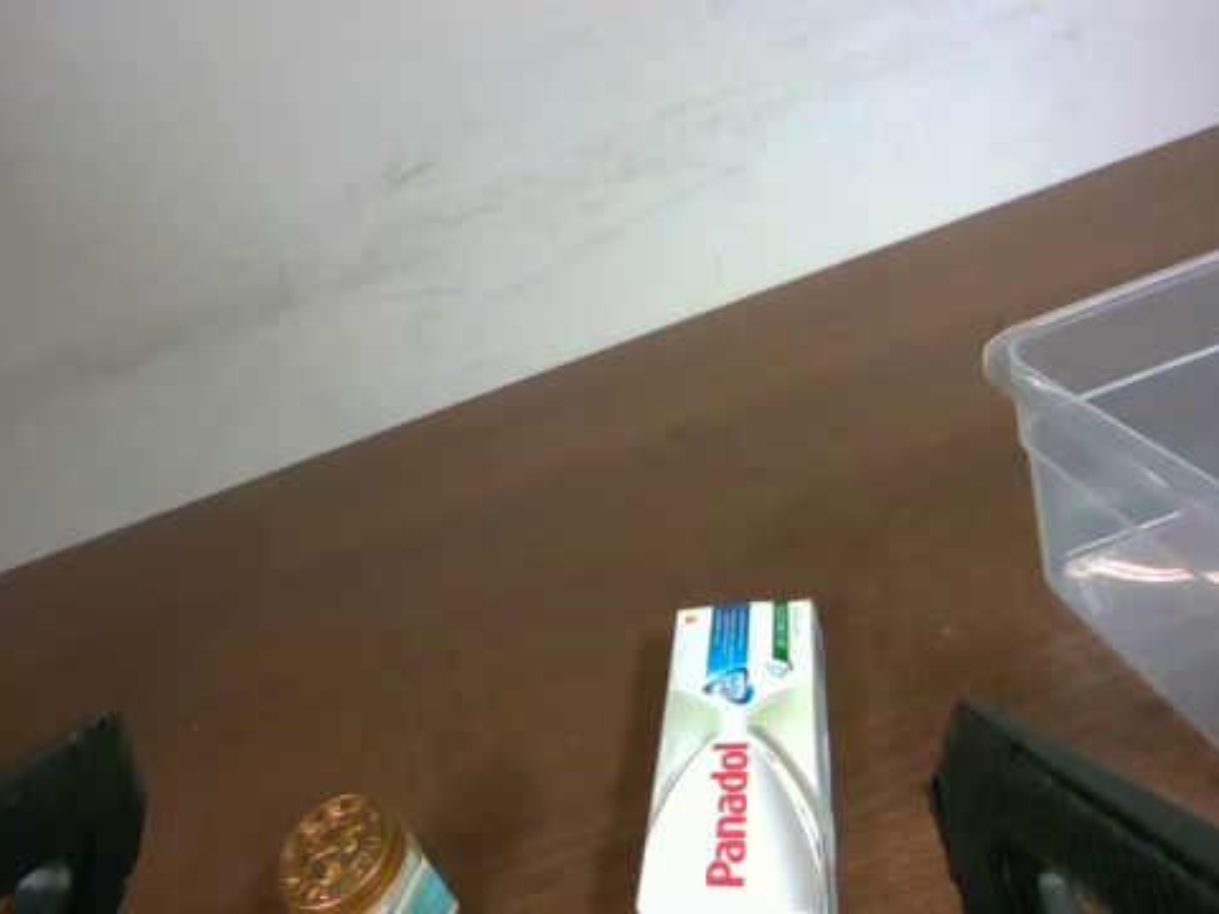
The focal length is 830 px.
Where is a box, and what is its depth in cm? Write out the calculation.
Location: (737, 834)
Edges: (659, 757), (826, 757)
Apparent size = 826 − 659 = 167 px
True size ≈ 5.1 cm
Depth = focal length × true size / apparent size = 830 × 5.1 / 167 = 25.3 cm
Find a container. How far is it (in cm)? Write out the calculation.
Location: (354, 867)
Edges: (283, 854), (422, 854)
Apparent size = 422 − 283 = 139 px
True size ≈ 4.2 cm
Depth = focal length × true size / apparent size = 830 × 4.2 / 139 = 25.1 cm
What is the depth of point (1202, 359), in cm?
27.8
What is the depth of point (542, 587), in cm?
40.6
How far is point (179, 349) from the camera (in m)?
0.599
